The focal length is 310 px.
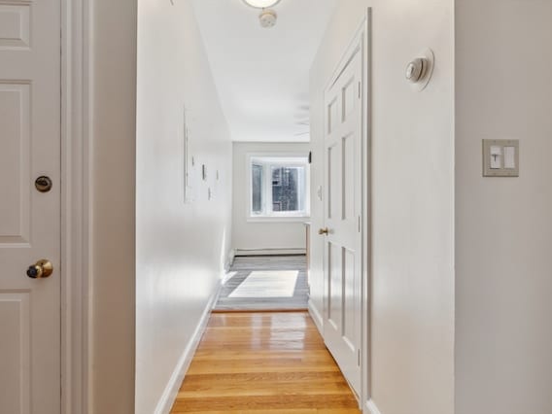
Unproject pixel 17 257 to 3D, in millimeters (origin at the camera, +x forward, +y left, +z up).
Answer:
(1100, 951, -184)

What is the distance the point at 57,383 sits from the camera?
1.12 m

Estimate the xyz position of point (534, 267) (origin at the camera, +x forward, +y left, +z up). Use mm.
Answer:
(988, -791, -186)

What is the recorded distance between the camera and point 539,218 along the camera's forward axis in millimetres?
987

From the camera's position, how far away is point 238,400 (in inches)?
68.6

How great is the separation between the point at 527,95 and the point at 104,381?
5.71 ft

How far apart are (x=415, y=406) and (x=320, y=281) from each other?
1579mm

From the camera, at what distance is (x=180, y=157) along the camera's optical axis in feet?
6.11

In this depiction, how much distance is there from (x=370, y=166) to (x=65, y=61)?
1380 millimetres

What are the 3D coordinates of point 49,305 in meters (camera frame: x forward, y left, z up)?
(1.11, 0.84, -0.37)

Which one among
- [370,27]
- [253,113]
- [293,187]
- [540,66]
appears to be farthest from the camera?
[293,187]

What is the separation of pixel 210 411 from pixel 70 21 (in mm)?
1901

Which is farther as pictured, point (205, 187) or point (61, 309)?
point (205, 187)

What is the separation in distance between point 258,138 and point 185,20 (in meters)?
4.58

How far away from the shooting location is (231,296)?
3630 mm

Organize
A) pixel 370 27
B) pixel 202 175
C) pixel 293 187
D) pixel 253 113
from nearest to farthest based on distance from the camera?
1. pixel 370 27
2. pixel 202 175
3. pixel 253 113
4. pixel 293 187

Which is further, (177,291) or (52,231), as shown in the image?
(177,291)

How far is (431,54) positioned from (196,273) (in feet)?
6.58

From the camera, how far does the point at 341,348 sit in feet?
6.64

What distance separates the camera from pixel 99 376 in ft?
3.76

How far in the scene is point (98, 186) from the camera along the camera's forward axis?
1.15m

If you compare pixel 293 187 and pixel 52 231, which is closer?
pixel 52 231

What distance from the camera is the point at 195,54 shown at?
232 centimetres
